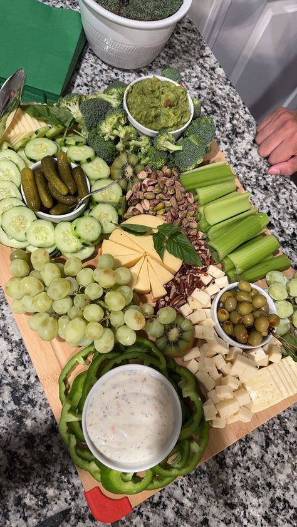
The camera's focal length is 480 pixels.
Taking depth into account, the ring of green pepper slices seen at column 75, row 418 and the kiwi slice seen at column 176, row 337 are 154 millimeters apart.
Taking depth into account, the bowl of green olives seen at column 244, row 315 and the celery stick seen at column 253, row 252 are 94 millimeters apart.
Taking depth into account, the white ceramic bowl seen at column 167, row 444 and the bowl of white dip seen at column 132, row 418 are 47 millimeters apart.
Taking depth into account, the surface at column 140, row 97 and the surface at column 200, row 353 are 331 millimeters apart.
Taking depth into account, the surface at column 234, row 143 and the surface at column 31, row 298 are 408 millimeters apart.
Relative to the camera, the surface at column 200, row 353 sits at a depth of 597 millimeters.
